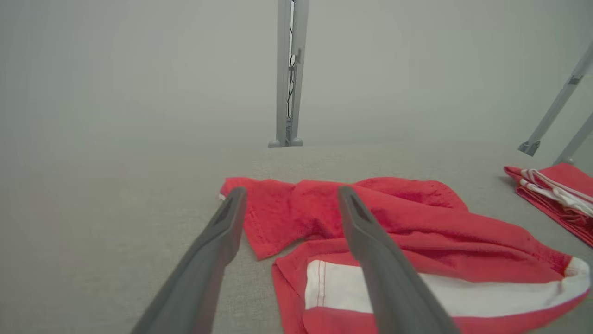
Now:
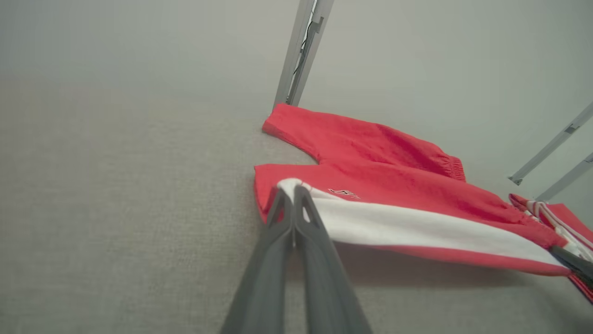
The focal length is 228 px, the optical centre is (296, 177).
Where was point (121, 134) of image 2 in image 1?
[163, 195]
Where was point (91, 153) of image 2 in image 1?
[146, 215]
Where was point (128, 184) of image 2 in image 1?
[177, 232]
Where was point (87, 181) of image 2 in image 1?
[149, 236]
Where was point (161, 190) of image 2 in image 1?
[201, 232]
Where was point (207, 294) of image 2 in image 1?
[248, 299]
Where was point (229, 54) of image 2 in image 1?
[229, 99]
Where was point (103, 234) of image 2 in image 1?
[170, 271]
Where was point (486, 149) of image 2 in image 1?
[490, 120]
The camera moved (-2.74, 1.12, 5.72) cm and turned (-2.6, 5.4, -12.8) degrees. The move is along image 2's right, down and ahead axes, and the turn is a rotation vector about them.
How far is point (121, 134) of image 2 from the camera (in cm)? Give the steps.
Match in image 1: (163, 195)
Lens distortion: small
Without the rotation = (163, 195) rotated by (2.6, -5.4, 12.8) degrees = (133, 151)
Shift in y = 151 − 134 = 17 px
Pixels from centre = 151 − 177 = -26 px
Depth = (focal length × move down − pixels from centre × move ahead) / shift = (228 × 1.12 − (-26) × 5.72) / 17 = (255.36 − (-148.72)) / 17 = 404.08 / 17 = 23.8 cm
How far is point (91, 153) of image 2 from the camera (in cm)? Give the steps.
Match in image 1: (146, 215)
Lens distortion: too large to triangulate
Depth by eye ≈ 19.9 cm
